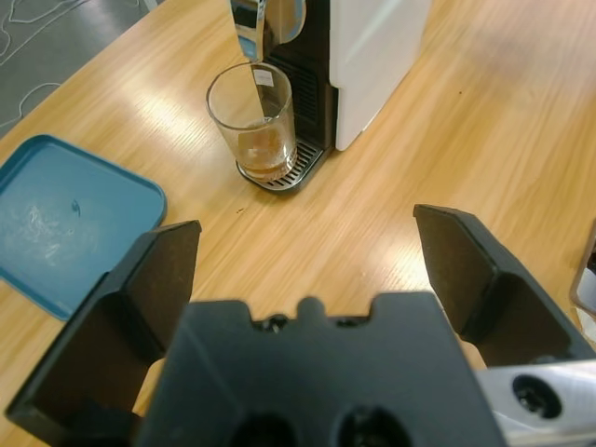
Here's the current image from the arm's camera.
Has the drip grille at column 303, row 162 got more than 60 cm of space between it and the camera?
no
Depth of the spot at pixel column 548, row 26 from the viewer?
roughly 39.1 cm
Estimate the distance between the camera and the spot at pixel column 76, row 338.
roughly 6.1 cm
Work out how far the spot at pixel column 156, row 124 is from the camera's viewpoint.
roughly 36.6 cm
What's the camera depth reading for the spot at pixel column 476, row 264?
roughly 8.0 cm
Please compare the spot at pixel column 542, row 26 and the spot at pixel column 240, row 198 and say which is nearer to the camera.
the spot at pixel column 240, row 198
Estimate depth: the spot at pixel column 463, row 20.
roughly 40.1 cm
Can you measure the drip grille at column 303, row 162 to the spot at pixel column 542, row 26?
roughly 43.4 cm
